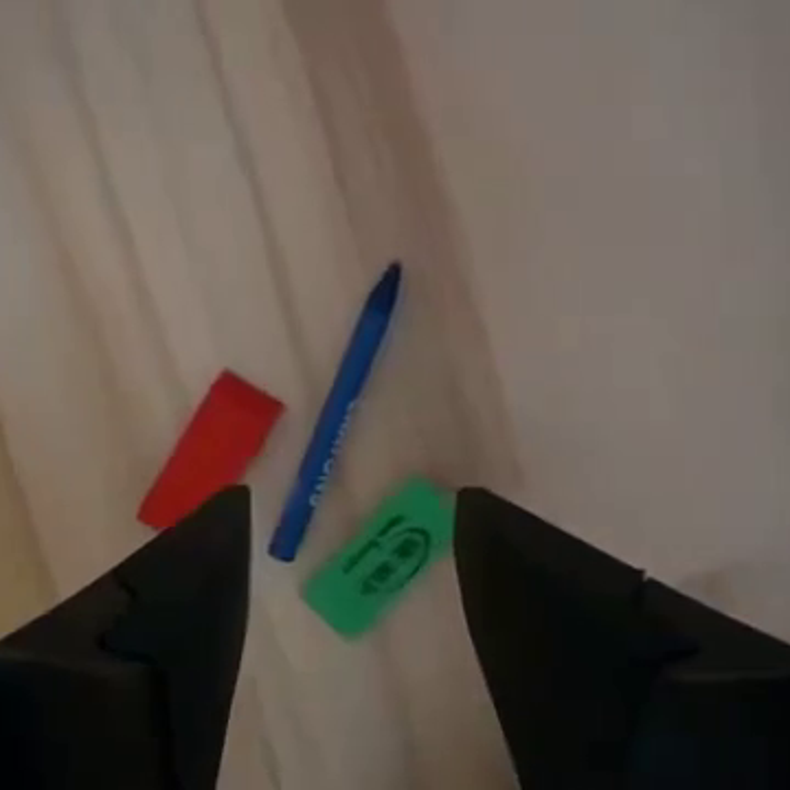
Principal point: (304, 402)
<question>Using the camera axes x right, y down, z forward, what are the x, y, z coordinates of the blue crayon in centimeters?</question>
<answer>(0.9, 0.3, 20.1)</answer>
